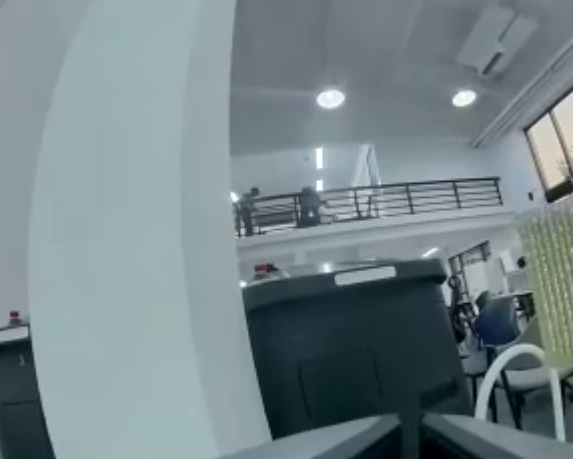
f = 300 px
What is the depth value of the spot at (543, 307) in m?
Approximately 0.15 m.
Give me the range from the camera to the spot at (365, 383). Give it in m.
Approximately 0.55 m.
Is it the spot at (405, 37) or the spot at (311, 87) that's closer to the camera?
The spot at (405, 37).
